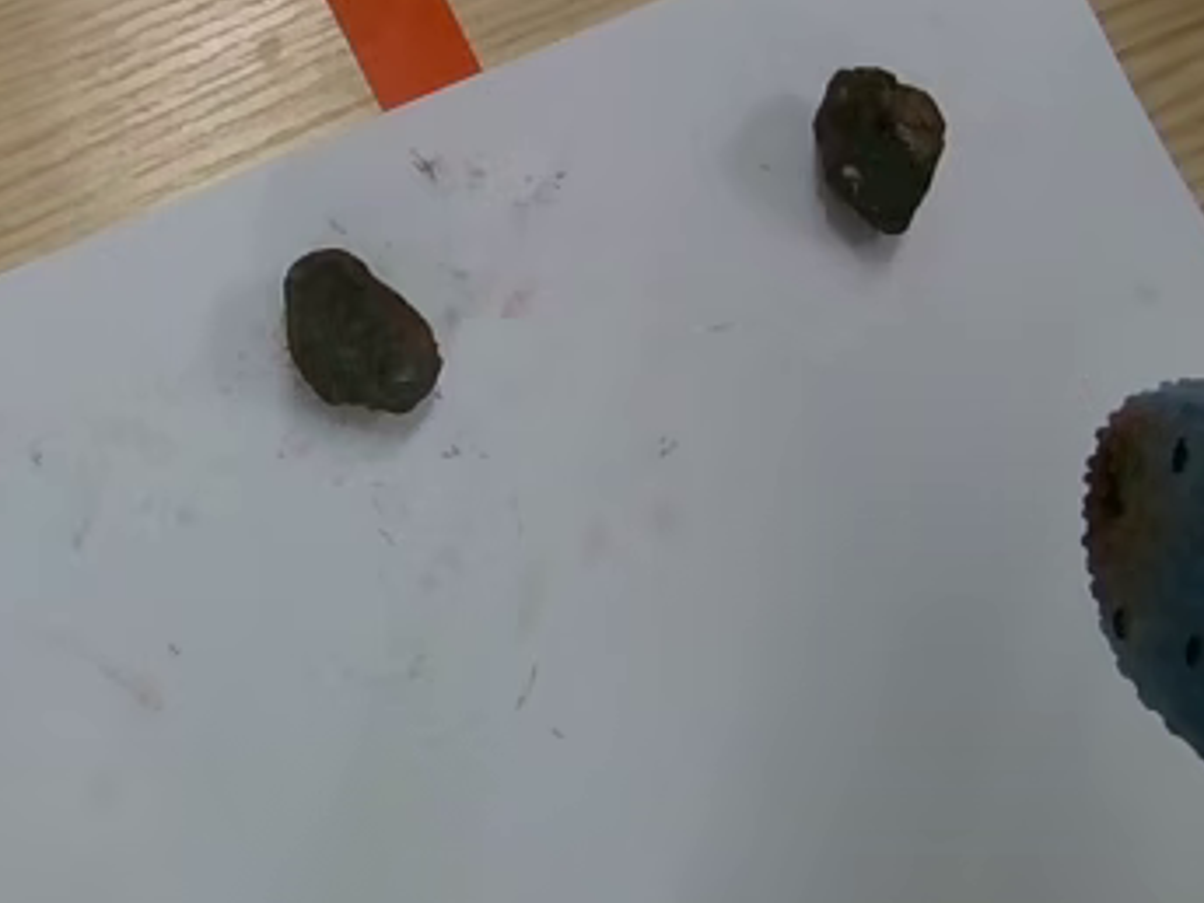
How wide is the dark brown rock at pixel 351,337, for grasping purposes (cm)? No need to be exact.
2 cm.
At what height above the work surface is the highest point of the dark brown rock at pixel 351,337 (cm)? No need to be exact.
2 cm.
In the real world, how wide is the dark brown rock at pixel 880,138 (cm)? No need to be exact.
2 cm.
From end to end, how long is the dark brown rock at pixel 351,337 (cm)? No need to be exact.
3 cm.
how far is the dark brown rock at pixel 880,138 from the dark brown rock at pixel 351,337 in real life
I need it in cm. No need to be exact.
10 cm.
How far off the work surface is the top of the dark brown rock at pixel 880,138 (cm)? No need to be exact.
2 cm.
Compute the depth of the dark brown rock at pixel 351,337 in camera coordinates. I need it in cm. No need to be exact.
22 cm.
